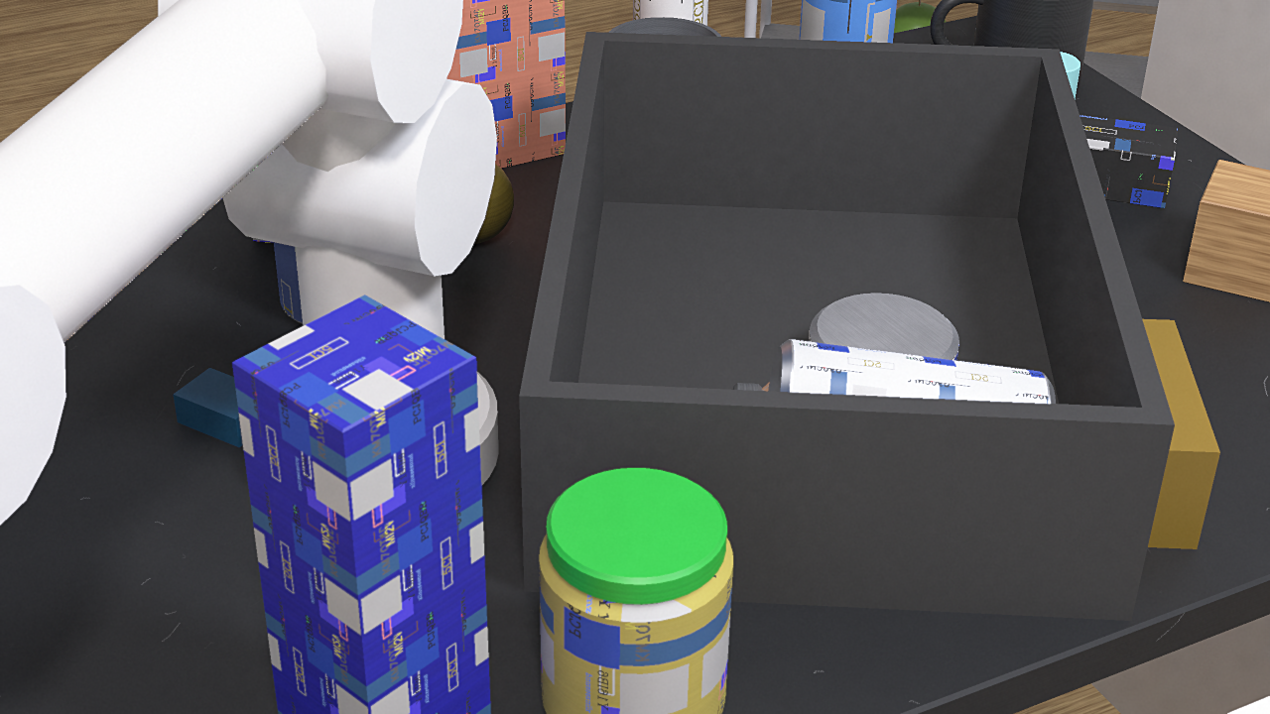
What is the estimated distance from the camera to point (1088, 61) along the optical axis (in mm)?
2489

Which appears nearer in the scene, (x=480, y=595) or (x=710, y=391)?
(x=480, y=595)

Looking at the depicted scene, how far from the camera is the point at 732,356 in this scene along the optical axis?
1097mm

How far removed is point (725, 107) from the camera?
47.29 inches

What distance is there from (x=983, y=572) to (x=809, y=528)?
89 millimetres

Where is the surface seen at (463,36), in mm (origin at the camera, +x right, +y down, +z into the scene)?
(-112, -210, 1219)

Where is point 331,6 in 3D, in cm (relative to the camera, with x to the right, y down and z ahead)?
(-12.7, -14.7, 78.1)

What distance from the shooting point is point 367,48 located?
2.565 feet

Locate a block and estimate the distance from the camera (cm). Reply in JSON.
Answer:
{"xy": [210, 407], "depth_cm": 102.0}

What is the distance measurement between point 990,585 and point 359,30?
40.2 cm

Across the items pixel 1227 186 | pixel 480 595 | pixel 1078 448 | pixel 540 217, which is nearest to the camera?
pixel 480 595

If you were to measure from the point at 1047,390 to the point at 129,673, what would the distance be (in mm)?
457

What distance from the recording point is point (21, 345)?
673mm

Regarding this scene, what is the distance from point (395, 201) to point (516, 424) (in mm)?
217

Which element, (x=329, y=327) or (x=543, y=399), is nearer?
(x=329, y=327)

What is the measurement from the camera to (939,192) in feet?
4.028

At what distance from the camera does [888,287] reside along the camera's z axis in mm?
1163

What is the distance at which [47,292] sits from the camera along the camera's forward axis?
2.272 ft
